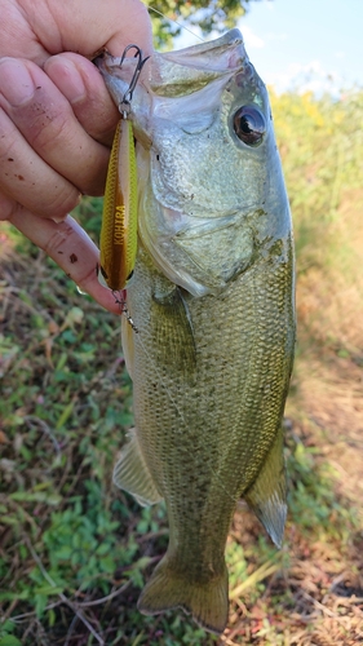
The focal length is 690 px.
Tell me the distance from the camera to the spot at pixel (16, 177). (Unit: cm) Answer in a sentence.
The camera is 25.4 cm from the spot at pixel (16, 177).
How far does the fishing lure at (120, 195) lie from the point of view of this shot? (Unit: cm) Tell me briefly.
Estimated at 22.9 cm.
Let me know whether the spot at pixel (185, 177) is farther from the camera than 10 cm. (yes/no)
yes
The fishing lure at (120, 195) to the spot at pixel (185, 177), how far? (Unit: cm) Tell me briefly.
About 3.6 cm.
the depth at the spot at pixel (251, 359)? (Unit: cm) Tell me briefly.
Approximately 28.4 cm.
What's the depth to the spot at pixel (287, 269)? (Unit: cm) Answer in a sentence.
It's roughly 27.9 cm from the lens.
